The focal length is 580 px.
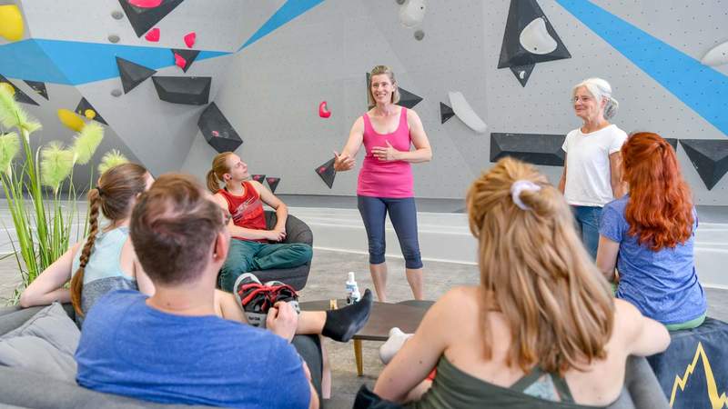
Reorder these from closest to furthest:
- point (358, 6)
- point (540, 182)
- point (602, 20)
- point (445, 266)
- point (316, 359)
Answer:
point (540, 182), point (316, 359), point (445, 266), point (602, 20), point (358, 6)

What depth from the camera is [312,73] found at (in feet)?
25.5

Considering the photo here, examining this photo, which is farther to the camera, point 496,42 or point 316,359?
point 496,42

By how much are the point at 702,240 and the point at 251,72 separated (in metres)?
6.04

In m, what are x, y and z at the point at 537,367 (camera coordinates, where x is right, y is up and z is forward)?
(0.31, -0.30, 1.05)

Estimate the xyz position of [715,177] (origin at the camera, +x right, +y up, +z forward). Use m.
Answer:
(3.42, 0.26, 5.60)

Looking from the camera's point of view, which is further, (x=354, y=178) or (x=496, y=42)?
(x=354, y=178)

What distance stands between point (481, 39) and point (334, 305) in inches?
189

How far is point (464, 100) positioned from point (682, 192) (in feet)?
16.3

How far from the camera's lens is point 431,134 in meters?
7.05

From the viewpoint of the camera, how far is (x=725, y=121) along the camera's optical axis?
541cm

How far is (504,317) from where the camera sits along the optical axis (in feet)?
3.51

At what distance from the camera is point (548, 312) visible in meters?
1.03

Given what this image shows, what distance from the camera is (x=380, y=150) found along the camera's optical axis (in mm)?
3086

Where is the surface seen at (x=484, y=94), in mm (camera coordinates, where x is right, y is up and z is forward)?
(1369, 1245, 6547)

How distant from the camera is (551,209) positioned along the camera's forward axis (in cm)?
105

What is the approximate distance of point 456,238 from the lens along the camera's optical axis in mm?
5270

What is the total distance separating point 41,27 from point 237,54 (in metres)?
2.49

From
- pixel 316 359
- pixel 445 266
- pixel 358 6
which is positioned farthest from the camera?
pixel 358 6

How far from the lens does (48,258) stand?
2510mm

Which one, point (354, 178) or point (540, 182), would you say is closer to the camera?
point (540, 182)

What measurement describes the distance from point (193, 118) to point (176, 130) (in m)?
0.31

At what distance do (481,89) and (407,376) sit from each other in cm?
574
